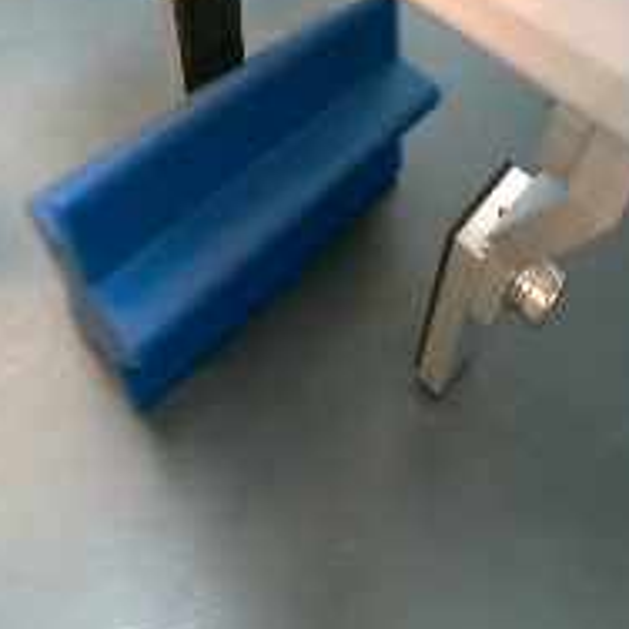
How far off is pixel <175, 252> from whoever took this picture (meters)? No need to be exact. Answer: approximately 0.11 meters
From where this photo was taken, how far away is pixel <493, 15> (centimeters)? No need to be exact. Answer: approximately 7 centimeters
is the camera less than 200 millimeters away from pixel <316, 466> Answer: yes
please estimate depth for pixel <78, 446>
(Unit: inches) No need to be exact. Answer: approximately 5 inches
